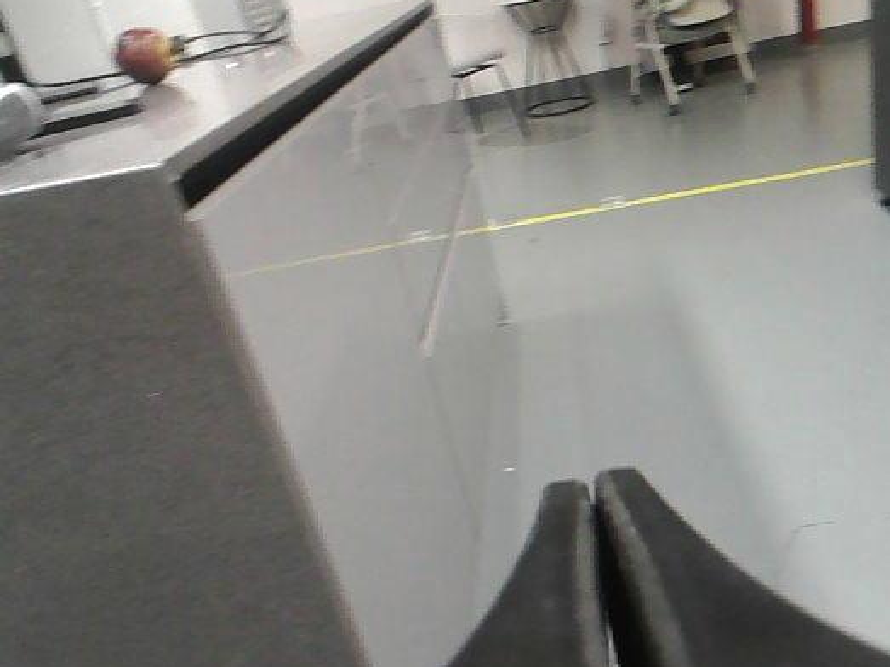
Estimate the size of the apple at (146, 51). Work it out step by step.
True size ≈ 7.1 cm
Endpoints: (130, 76), (160, 31)
Apparent size = √((160 - 130)² + (76 - 31)²) = 54 px
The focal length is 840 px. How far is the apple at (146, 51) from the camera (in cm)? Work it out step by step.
Distance = focal length × true size / apparent size = 840 × 7.1 / 54 = 110.4 cm
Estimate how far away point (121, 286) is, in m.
0.576
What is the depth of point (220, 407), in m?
0.618
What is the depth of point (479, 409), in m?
1.673
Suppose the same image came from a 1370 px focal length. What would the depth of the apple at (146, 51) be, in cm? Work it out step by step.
Distance = focal length × true size / apparent size = 1370 × 7.1 / 54 = 180.1 cm
